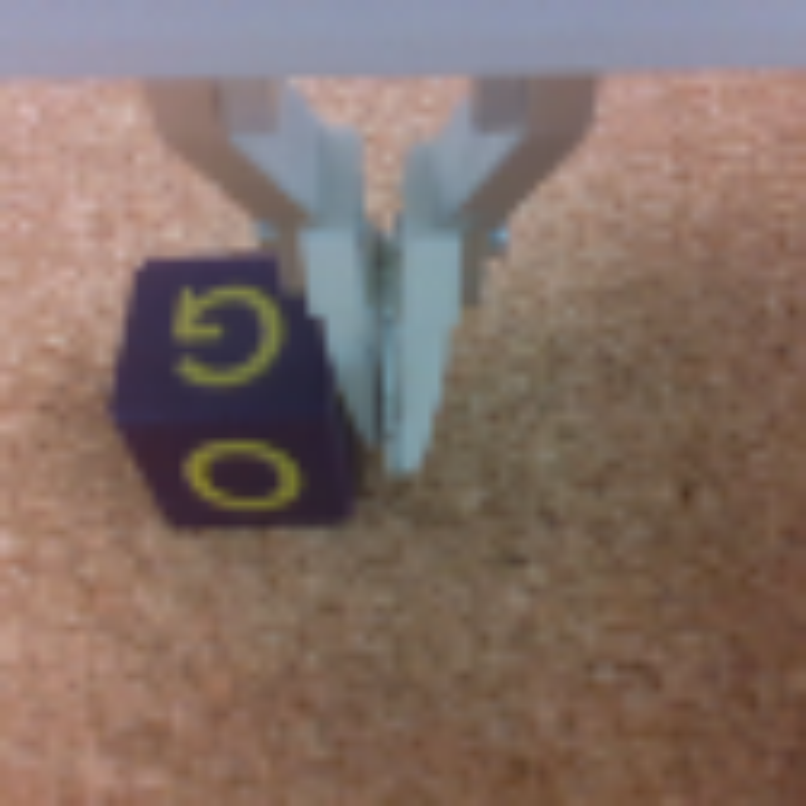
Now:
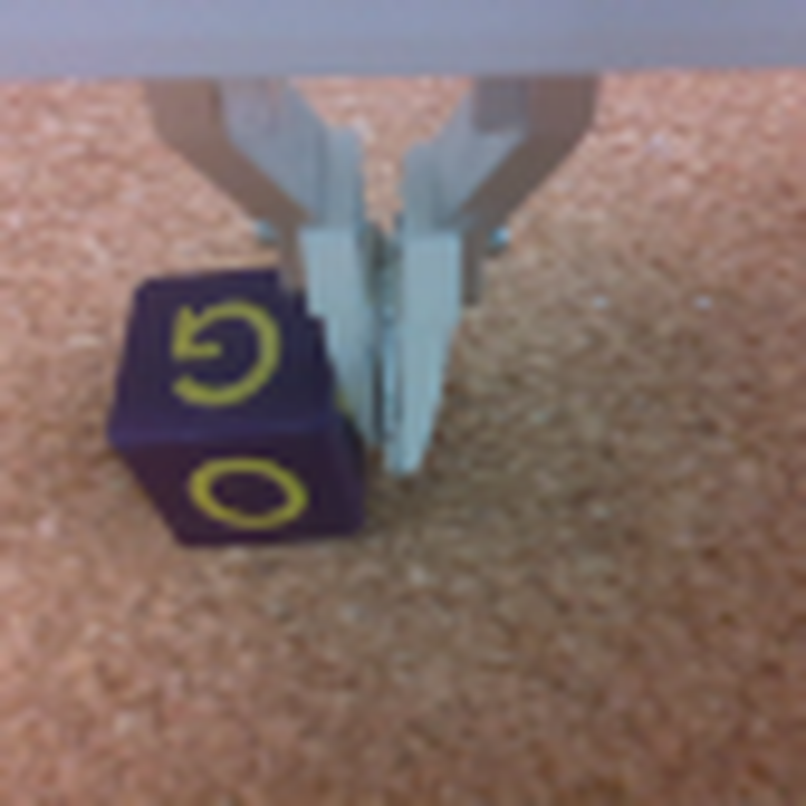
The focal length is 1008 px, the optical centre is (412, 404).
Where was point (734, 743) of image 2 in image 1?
[284, 679]
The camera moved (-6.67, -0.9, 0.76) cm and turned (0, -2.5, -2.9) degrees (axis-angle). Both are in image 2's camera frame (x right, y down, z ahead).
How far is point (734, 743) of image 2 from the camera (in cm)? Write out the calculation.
Same point in image 1: (284, 679)
Lens distortion: small
Corrected for the turn = (284, 679) rotated by (0, 2.5, 2.9) degrees = (315, 672)
Disparity in x = 315 - 734 = -419 px
Pixels from centre = 315 - 412 = -97 px
Depth = (focal length × move right - pixels from centre × move ahead) / disparity = (1008 × (-6.67) - (-97) × 0.76) / (-419) = (-6723.36 - (-73.72)) / (-419) = -6649.64 / (-419) = 15.9 cm
